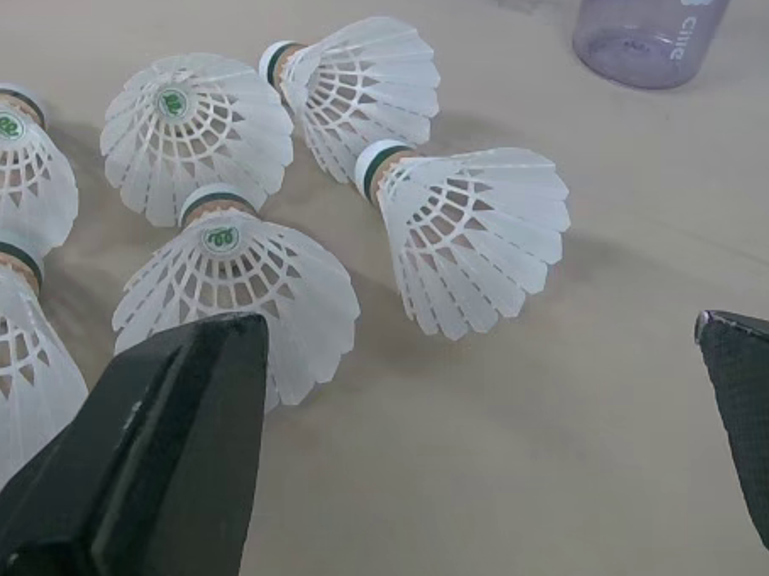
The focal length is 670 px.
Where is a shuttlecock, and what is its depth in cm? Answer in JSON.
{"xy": [197, 121], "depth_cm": 24.2}
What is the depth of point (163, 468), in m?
0.061
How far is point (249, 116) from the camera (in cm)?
24.7
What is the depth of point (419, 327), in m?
0.217
